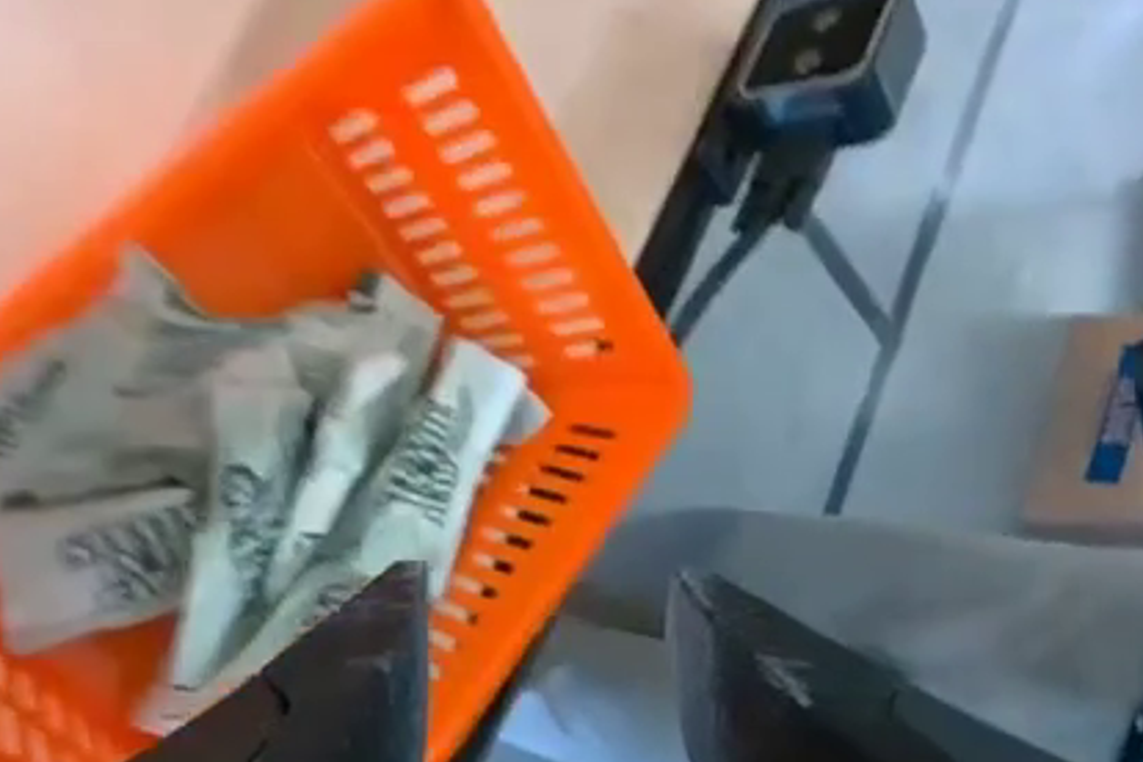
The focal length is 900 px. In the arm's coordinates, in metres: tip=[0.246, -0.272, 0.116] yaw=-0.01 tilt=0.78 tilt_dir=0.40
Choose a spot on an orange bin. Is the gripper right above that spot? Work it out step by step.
Orange bin: pixel (390, 164)
Going straight down, the gripper lands at: (228, 537)
Gap right in the image ~ 0.041 m
Gap up in the image ~ 0.079 m
Image right, in the arm's axes = (cos(yaw), sin(yaw)) = (cos(-0.01), sin(-0.01)) = (1.000, -0.010)
Image up, in the arm's axes = (-sin(yaw), cos(yaw)) = (0.010, 1.000)
Move = gap right * image right + gap up * image up = 0.041 * (1.000, -0.010) + 0.079 * (0.010, 1.000) = (0.042, 0.079) m
Target = tip + move = (0.246, -0.272) + (0.042, 0.079) = (0.288, -0.193) m
Length of the move = sqrt(0.042**2 + 0.079**2) = 0.089 m
Lined up (within 0.02 m)? 0.089 >= 0.02, so no
